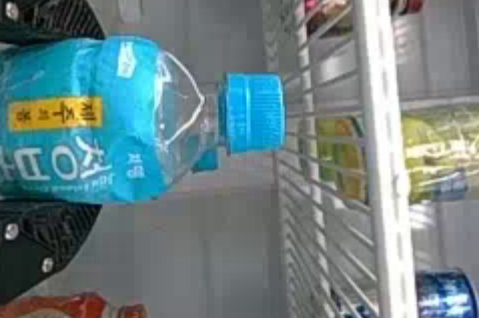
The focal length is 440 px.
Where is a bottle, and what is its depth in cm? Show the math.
Position in the image: (75, 121)
Endpoints: (83, 40), (83, 200)
Size in the image = 200 - 40 = 160 px
Actual size ≈ 5.8 cm
Depth = focal length * actual size / size in the image = 440 * 5.8 / 160 = 15.9 cm
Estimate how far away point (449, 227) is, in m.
0.543
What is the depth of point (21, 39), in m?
0.153
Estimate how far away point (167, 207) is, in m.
0.516
